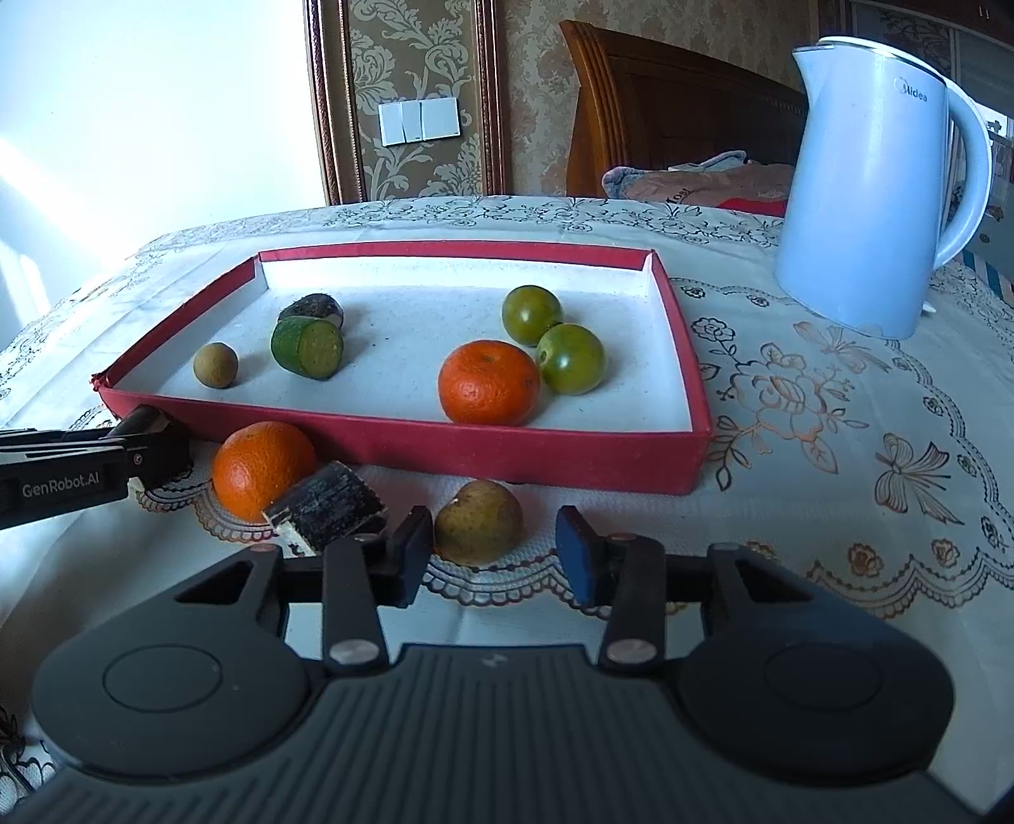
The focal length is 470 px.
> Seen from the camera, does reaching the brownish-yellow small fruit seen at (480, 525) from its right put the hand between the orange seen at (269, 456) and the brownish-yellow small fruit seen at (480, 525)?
no
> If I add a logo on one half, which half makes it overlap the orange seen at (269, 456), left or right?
left
